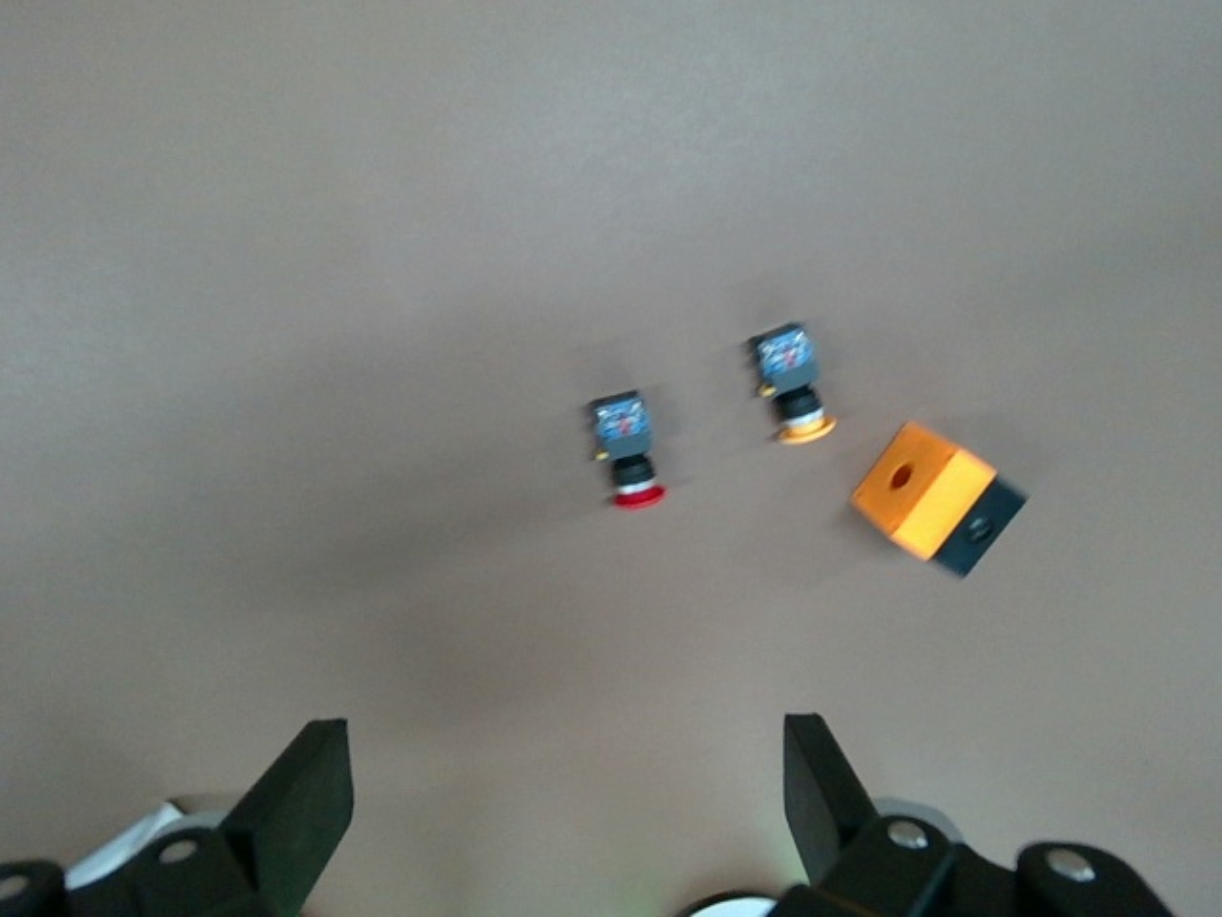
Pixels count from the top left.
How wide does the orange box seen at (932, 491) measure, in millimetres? roughly 96 millimetres
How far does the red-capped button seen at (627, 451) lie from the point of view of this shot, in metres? roughly 0.503 metres
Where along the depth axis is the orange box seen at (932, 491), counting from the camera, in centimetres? roughly 48.1 centimetres
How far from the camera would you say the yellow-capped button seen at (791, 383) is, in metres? roughly 0.500 metres
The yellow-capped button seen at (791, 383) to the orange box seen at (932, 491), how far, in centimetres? roughly 11.6 centimetres
